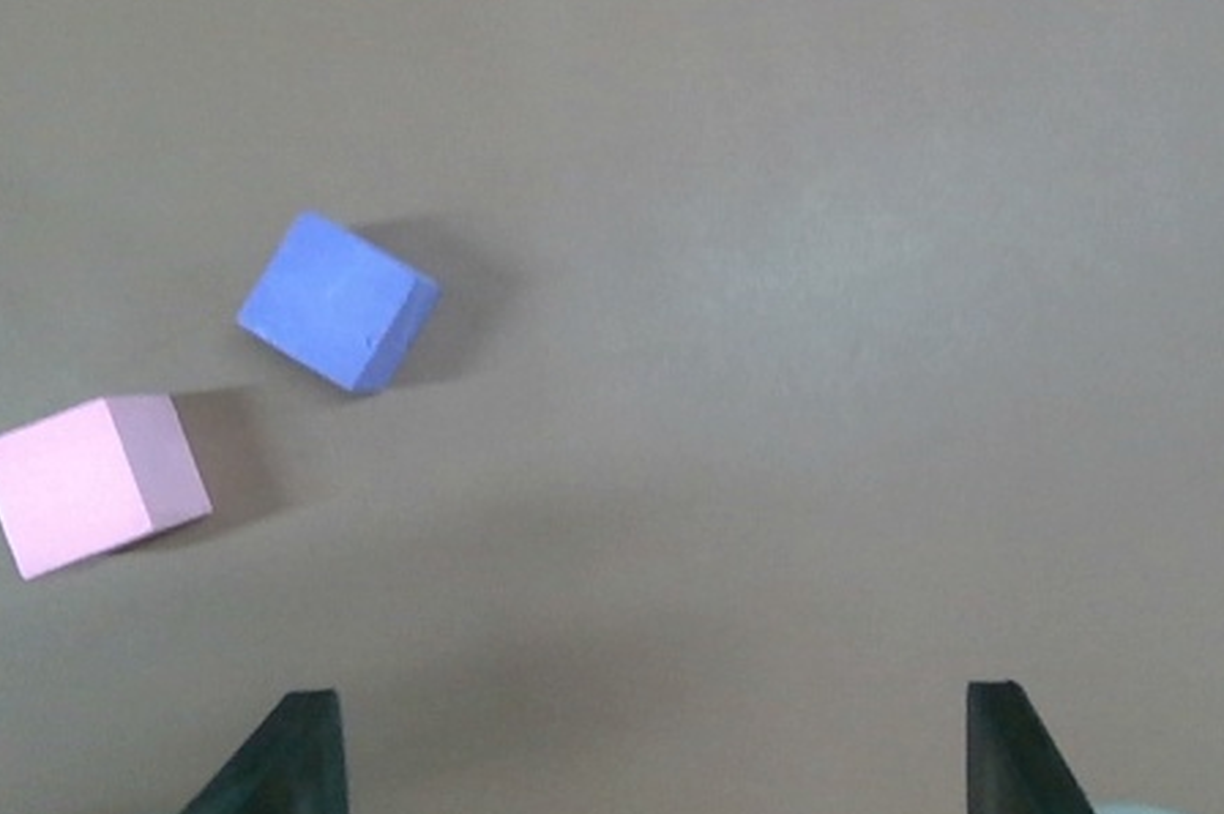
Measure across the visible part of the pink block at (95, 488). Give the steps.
Actual span ≈ 6.3 cm
Edge pixels: (67, 409), (118, 548)
Span in pixels = √((118 - 67)² + (548 - 409)²) = 148 px
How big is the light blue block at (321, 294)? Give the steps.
Actual span ≈ 7.1 cm
Edge pixels: (271, 264), (409, 347)
Span in pixels = √((409 - 271)² + (347 - 264)²) = 161 px
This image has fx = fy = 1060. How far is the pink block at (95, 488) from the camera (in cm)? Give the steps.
Depth = focal length · actual span / span in pixels = 1060 · 6.3 / 148 = 45.1 cm
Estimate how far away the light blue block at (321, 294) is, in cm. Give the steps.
Depth = focal length · actual span / span in pixels = 1060 · 7.1 / 161 = 46.7 cm
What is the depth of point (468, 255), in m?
0.525
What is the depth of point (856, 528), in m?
0.528
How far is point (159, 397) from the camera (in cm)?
50.0
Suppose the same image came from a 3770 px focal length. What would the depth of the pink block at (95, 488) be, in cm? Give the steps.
Depth = focal length · actual span / span in pixels = 3770 · 6.3 / 148 = 160.5 cm
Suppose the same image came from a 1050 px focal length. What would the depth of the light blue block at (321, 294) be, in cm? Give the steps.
Depth = focal length · actual span / span in pixels = 1050 · 7.1 / 161 = 46.3 cm
